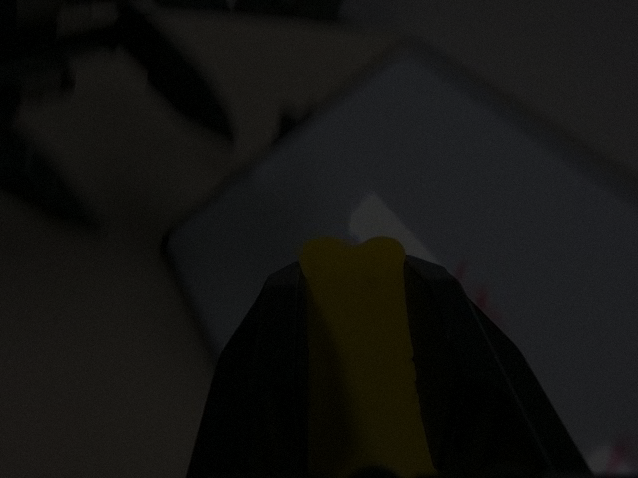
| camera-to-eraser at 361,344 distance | 9 centimeters |
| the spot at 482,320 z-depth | 7 centimeters |
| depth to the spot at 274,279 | 9 centimeters |
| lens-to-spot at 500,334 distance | 7 centimeters |
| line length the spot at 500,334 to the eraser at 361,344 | 3 centimeters |
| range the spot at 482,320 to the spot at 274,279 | 5 centimeters |
